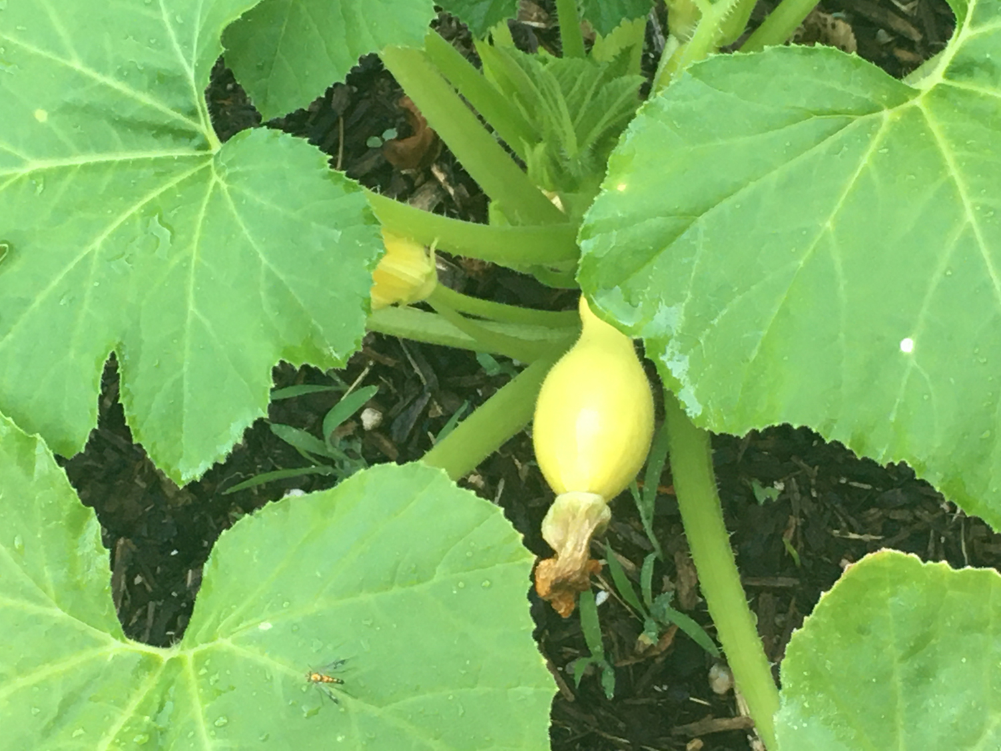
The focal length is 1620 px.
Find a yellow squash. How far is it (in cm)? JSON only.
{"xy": [586, 448], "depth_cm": 65.2}
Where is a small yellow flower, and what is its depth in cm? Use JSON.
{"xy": [402, 272], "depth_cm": 64.6}
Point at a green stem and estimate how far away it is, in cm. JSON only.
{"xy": [480, 235], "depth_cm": 66.7}
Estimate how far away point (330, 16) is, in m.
0.632
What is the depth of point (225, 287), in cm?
59.8
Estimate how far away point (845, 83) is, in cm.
57.4
